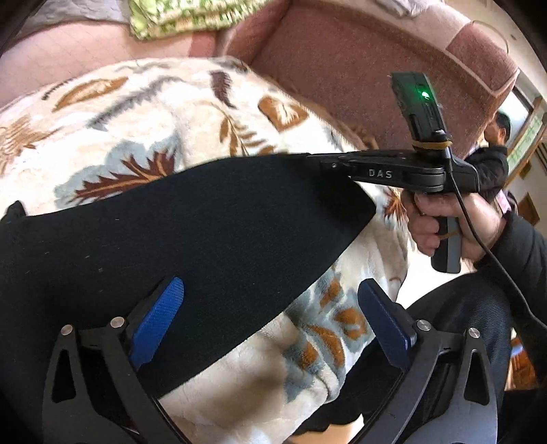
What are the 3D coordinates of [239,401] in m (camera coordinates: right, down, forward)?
(-0.018, 0.103, 0.088)

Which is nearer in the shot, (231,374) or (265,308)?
(231,374)

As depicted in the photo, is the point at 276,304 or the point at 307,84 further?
the point at 307,84

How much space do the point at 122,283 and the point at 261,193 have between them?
122 millimetres

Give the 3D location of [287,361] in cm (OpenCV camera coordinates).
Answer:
(1.0, 8.8, 11.3)

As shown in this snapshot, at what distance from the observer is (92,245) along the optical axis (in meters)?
0.09

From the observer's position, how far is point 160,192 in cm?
13.4

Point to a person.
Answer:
(495,150)

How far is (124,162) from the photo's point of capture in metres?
0.15

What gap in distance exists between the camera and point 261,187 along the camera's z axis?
0.17 metres

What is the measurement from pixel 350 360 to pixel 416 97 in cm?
21.7

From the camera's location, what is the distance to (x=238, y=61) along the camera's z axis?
51.3cm

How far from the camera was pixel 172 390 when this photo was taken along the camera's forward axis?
0.08 meters

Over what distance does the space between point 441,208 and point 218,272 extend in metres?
0.19

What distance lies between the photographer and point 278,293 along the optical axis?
13.5 centimetres

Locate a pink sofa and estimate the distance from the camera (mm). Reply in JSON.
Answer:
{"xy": [342, 51], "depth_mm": 410}

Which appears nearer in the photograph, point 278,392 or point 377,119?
point 278,392

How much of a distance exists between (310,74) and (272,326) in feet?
2.08

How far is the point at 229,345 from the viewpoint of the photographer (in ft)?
0.34

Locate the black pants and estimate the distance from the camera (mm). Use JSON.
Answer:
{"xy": [178, 225], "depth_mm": 128}
